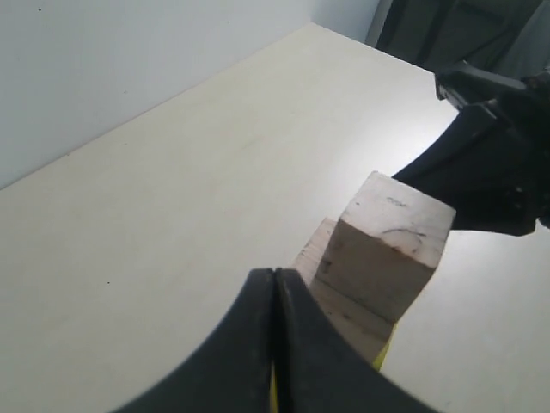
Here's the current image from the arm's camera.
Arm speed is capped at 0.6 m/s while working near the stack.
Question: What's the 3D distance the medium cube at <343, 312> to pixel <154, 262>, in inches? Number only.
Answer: 10.4

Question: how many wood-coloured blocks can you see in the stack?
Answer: Two

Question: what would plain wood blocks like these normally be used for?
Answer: They're normally used for stacking and building, often as toys.

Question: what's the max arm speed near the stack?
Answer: The arm speed is capped at 0.6 m/s.

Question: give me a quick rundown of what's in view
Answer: Plain wooden blocks are stacked on a pale surface, with something yellow partly visible beneath them. A black mechanical part reaches in from the right by the top block, and a dark, blurry pointed shape sticks up at the bottom edge. Most of the surface is empty, with a light wall or panel at upper left.

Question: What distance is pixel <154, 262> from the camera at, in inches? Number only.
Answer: 16.0

